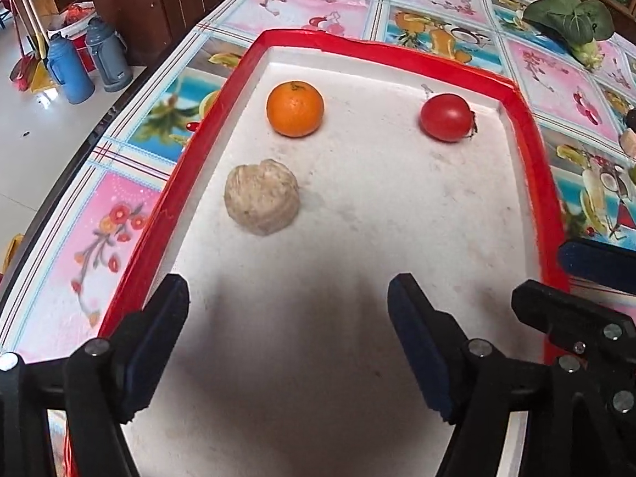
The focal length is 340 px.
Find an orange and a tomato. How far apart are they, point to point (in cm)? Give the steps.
Orange: pixel (296, 107), depth ≈ 18.8 cm
Tomato: pixel (445, 117), depth ≈ 18.6 cm
Difference across the image ≈ 9.1 cm
Depth difference = 18.8 - 18.6 = 0.2 cm
Distance = √(difference across the image² + depth difference²) = √(9.1² + 0.2²) = 9.1 cm
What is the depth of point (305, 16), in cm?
29.9
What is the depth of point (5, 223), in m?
1.010
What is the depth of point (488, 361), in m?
0.064
